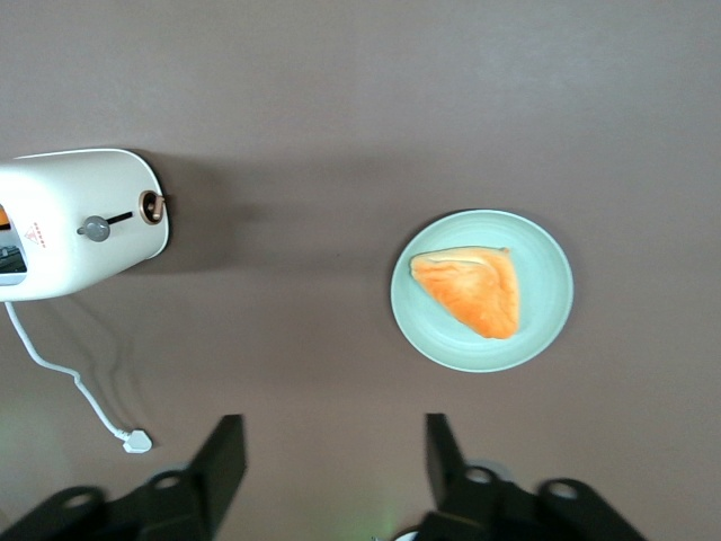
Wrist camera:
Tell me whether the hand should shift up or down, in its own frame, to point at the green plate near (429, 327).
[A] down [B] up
A
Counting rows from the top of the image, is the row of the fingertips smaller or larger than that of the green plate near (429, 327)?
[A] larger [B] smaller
A
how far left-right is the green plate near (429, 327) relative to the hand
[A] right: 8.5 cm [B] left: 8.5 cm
A
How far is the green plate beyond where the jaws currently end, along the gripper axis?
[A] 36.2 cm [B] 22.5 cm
A
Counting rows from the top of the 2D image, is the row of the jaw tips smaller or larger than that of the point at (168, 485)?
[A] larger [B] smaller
B
